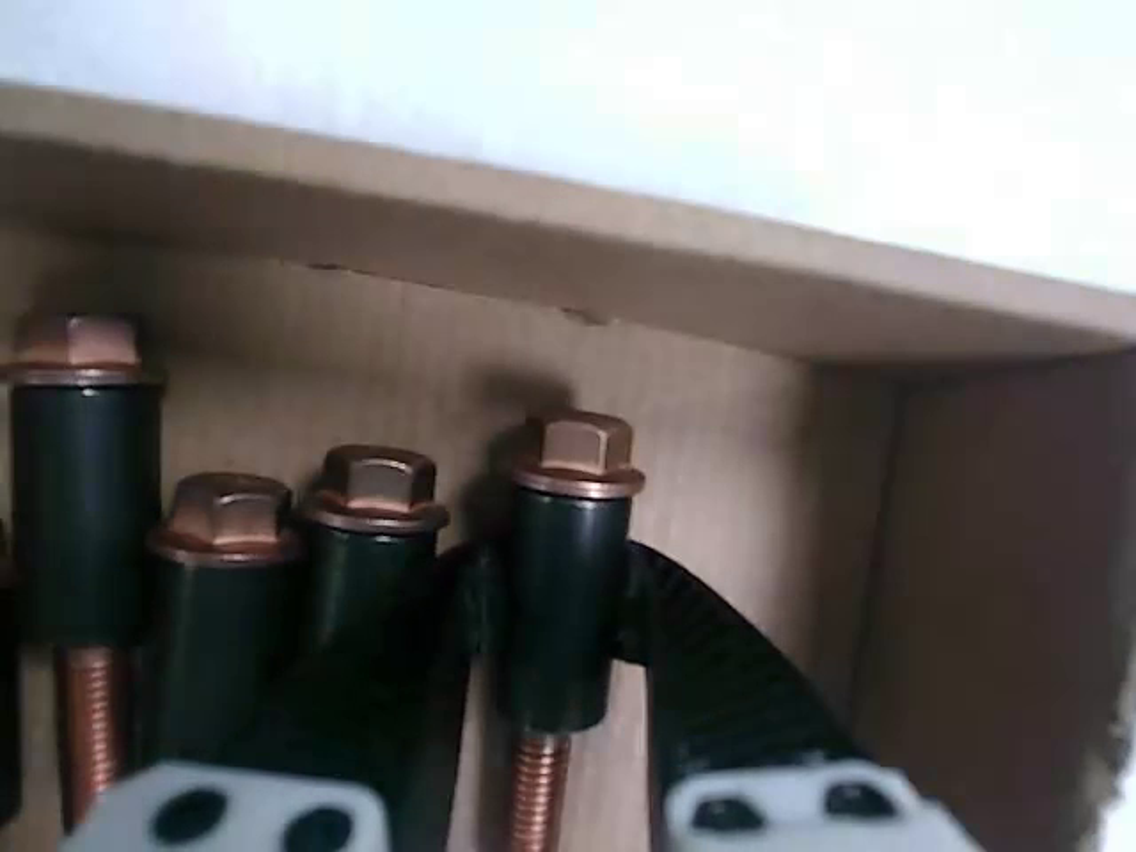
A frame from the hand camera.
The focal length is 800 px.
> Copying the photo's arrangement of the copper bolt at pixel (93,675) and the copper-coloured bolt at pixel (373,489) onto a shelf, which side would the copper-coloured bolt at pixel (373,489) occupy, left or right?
right
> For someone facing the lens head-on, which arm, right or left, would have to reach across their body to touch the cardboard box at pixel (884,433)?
right
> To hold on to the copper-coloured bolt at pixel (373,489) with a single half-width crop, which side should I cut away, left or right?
right
